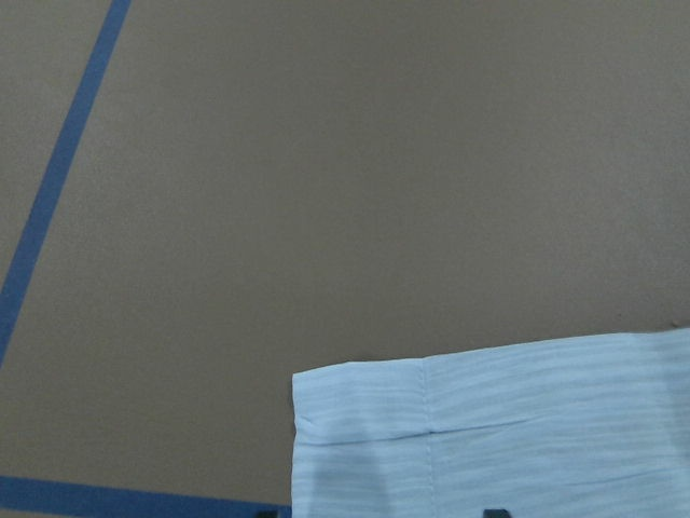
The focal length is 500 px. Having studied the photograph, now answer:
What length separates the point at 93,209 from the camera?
21.4 cm

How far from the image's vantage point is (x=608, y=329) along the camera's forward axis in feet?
0.631

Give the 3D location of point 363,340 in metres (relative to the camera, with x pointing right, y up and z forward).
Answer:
(0.007, -0.030, 0.191)

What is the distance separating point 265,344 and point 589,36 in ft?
0.726

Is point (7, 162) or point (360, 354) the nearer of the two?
point (360, 354)

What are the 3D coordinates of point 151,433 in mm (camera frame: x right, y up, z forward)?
(-69, -61, 178)

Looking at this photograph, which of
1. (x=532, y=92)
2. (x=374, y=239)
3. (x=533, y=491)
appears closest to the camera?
(x=533, y=491)

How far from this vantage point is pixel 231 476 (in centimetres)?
17.2

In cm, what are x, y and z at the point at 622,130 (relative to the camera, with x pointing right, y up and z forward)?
(12.7, 6.1, 23.0)

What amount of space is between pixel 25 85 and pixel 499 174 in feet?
0.749

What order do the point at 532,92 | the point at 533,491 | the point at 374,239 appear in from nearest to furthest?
1. the point at 533,491
2. the point at 374,239
3. the point at 532,92

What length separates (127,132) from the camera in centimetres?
23.0

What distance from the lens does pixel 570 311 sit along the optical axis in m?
0.195

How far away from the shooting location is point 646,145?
226mm

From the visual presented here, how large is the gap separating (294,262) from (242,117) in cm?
7.9

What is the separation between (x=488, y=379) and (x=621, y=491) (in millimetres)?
55

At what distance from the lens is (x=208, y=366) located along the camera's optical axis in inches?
7.36

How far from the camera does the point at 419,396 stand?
0.181m

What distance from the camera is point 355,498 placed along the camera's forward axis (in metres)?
0.168

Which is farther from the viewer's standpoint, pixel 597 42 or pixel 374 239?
pixel 597 42

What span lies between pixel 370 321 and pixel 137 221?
0.107 m

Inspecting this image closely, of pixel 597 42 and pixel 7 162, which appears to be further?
pixel 597 42

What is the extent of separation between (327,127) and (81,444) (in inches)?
6.34
